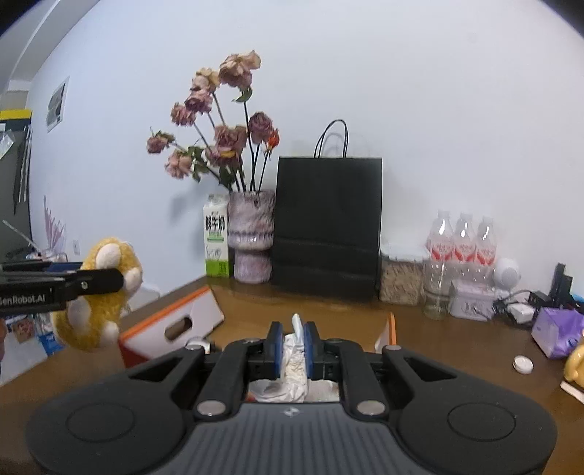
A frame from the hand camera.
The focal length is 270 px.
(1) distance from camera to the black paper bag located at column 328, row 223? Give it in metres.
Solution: 0.611 m
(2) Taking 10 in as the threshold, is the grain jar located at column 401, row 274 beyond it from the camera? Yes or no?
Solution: yes
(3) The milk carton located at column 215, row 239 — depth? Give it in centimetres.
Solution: 74.7 cm
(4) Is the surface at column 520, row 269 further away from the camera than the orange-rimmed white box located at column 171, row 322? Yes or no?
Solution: yes
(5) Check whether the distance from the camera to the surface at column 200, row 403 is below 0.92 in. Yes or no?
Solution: no
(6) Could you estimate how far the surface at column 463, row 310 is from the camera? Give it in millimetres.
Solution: 517 mm
